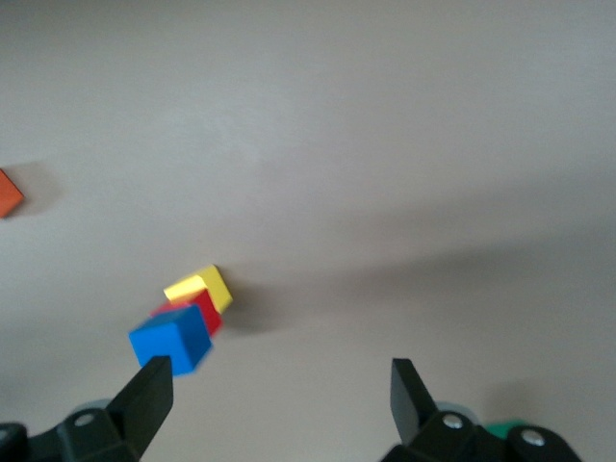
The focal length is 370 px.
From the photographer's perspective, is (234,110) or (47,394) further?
(47,394)

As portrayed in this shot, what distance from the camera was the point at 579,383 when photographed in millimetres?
442

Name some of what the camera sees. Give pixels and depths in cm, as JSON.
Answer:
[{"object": "blue block", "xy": [171, 338], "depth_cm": 33.0}, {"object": "yellow cube", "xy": [202, 285], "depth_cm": 41.9}, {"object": "orange cube", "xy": [8, 192], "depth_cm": 47.2}, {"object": "red block", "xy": [214, 316], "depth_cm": 40.8}]

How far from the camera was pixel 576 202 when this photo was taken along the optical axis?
0.41 m

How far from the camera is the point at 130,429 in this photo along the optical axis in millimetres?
116

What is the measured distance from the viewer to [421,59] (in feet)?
1.30

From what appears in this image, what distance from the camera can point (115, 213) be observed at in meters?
0.47

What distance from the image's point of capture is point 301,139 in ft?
1.40

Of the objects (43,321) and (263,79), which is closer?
(263,79)

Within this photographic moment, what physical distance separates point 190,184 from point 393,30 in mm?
289

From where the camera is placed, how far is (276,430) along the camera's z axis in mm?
502

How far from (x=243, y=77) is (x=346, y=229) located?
0.21m

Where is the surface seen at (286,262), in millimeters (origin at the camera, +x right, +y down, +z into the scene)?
(-30, 36, 458)

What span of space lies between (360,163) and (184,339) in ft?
0.86

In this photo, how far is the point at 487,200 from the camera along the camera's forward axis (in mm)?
416

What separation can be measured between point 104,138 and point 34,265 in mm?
207

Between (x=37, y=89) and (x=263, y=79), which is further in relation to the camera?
(x=37, y=89)

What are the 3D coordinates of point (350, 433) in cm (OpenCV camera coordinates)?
(5.3, 26.6, 49.0)
